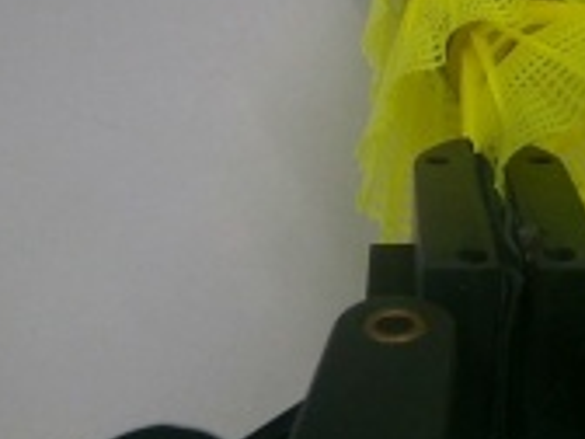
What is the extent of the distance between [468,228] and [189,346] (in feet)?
0.24

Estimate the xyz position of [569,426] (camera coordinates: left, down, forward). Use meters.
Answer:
(-0.030, 0.022, 0.079)

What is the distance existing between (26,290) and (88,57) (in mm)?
58

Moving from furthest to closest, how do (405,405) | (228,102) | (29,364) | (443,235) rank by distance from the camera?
(228,102), (29,364), (443,235), (405,405)

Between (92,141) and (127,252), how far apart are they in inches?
1.15

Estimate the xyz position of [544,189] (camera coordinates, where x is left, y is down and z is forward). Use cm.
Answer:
(-3.2, -0.4, 9.2)

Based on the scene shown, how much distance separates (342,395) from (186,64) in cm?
12.7

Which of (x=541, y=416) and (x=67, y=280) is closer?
(x=541, y=416)

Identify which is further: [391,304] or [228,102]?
[228,102]

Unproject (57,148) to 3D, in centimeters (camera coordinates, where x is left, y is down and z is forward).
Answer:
(4.9, -1.6, 16.9)

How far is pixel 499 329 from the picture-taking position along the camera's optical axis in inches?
3.14

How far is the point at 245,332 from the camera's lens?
0.475 ft

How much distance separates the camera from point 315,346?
0.466ft

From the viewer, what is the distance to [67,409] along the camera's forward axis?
5.57 inches

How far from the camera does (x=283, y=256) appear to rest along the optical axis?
151mm

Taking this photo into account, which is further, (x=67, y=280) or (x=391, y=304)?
(x=67, y=280)

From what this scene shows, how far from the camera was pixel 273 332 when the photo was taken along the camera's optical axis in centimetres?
14.4

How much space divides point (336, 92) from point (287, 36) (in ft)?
0.07

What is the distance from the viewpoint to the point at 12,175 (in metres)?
0.17

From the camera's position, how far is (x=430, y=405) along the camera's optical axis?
0.06 meters

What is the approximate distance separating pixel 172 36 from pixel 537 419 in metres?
0.13

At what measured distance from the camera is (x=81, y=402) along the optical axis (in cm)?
14.2

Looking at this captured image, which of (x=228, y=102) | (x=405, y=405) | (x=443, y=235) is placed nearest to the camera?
(x=405, y=405)
